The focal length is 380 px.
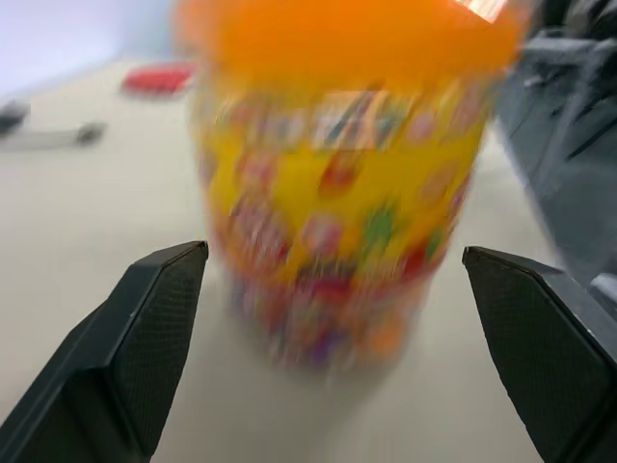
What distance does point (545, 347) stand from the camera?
0.224ft

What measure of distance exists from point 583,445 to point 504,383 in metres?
0.02

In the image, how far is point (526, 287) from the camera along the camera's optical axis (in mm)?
75

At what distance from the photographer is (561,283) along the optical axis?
0.07 metres

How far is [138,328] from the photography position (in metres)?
0.06

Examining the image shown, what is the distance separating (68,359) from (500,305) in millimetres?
84

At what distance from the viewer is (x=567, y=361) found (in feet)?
0.21

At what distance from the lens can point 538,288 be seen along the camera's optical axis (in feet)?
0.23

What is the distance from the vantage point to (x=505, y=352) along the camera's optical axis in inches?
3.19

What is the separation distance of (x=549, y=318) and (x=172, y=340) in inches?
2.81

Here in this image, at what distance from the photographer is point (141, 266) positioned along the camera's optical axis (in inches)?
2.94

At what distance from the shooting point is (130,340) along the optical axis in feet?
0.20

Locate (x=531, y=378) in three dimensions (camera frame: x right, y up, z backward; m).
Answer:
(0.043, -0.028, -0.072)

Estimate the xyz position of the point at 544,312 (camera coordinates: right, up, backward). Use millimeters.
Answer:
(43, -14, -69)

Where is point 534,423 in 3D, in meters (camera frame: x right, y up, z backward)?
(0.043, -0.036, -0.071)

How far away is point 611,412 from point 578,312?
0.61 inches
